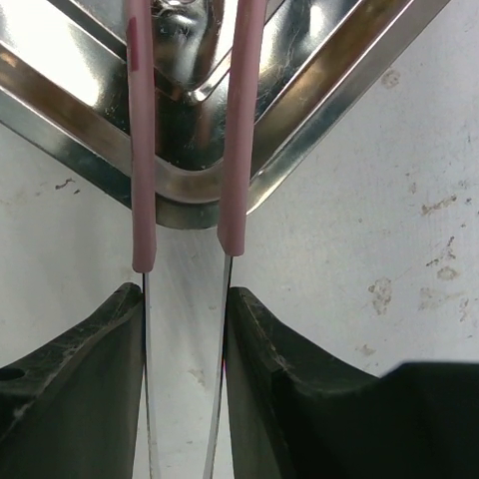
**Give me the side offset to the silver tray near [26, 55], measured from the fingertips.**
Around 2.1 inches left.

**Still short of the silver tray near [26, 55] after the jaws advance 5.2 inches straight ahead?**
no

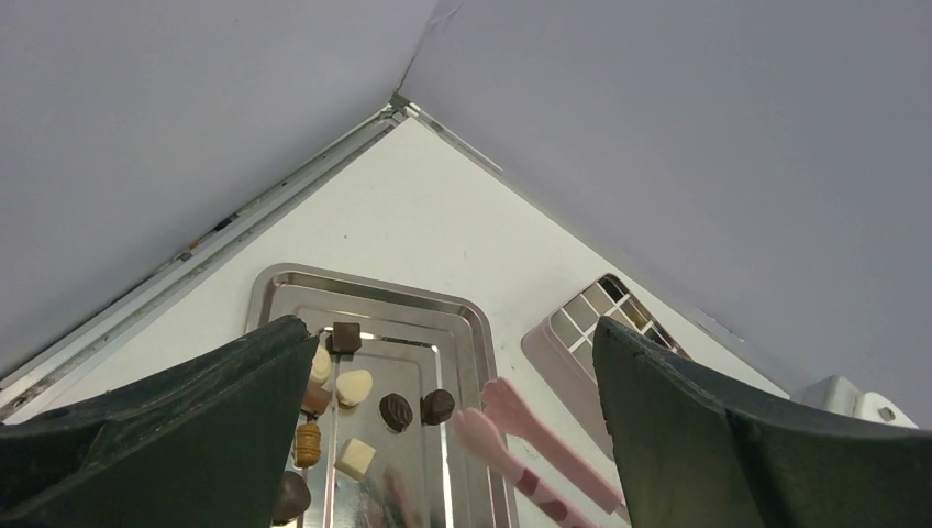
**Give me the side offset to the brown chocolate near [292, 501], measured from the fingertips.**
Around 4.8 inches left.

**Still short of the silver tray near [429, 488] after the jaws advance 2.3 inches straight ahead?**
no

